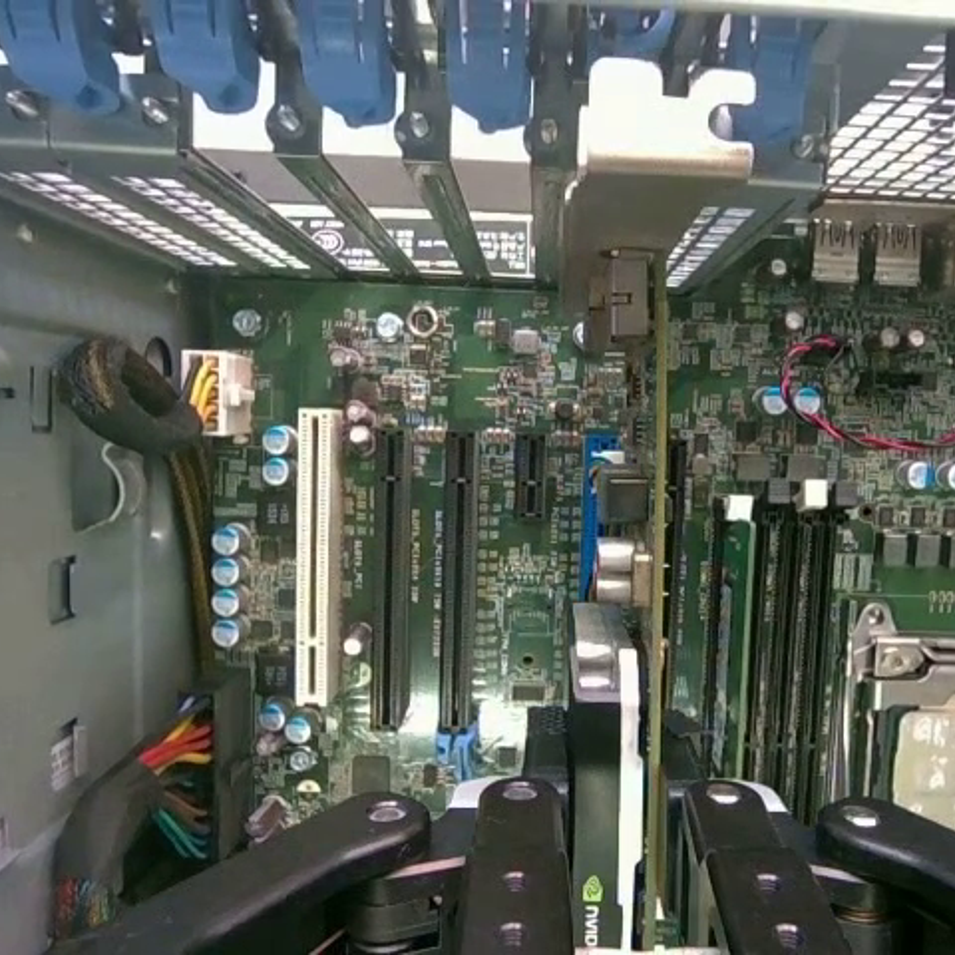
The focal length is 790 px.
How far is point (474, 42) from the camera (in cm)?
10.8
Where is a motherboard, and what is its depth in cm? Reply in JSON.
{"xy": [496, 599], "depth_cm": 23.9}
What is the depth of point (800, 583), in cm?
23.9
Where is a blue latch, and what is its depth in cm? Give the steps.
Location: (357, 48)
Opposite edges: (305, 67), (389, 54)
Size in the image = √((389 − 305)² + (67 − 54)²) = 85 px
Actual size ≈ 1.2 cm
Distance from the camera = focal length × actual size ÷ size in the image = 790 × 1.2 ÷ 85 = 11.2 cm
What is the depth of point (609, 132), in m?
0.113
